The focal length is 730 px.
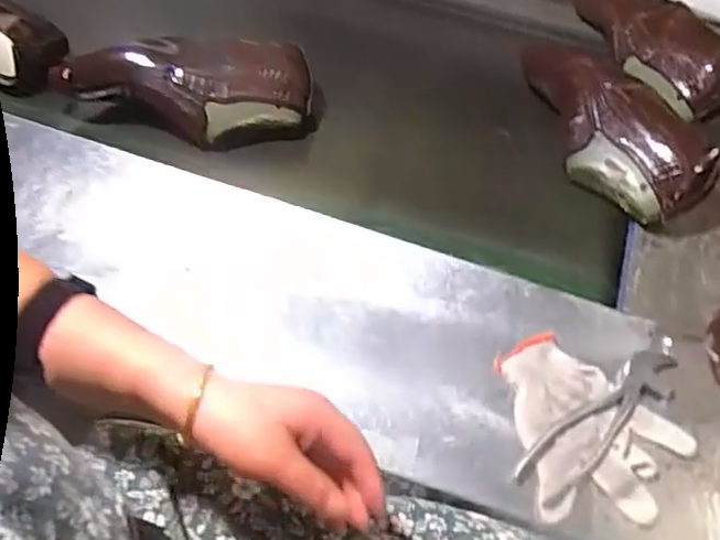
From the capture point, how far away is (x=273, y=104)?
79.0 centimetres

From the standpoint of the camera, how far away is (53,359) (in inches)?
17.93

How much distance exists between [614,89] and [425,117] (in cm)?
24.7

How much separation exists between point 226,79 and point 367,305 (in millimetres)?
300

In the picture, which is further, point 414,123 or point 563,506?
point 414,123

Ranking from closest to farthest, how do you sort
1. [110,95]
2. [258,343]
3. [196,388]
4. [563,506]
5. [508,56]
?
[196,388] → [563,506] → [258,343] → [110,95] → [508,56]

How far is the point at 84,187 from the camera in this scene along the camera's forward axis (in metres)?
0.719

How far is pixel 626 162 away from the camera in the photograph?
2.459 ft

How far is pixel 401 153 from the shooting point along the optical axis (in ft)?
3.009

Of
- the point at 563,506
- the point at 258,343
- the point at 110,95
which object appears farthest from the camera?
the point at 110,95

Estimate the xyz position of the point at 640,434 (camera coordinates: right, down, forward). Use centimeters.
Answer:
(24.4, 14.4, 63.7)

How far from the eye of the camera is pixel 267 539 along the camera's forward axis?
20.48 inches

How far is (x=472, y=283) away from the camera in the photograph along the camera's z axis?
0.701 m

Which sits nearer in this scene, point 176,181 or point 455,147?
point 176,181

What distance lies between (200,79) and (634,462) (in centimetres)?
56.1

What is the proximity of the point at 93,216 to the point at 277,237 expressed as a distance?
0.594ft

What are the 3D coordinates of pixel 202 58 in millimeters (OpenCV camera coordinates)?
(-171, -229, 792)

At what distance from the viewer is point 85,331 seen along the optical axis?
0.459 m

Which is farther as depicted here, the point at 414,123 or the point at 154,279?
the point at 414,123

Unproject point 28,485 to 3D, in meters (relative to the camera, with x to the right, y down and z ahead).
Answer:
(-0.135, 0.088, 0.298)

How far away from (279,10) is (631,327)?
0.610 meters

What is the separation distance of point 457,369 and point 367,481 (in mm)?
214

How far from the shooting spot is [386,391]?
65.8 centimetres
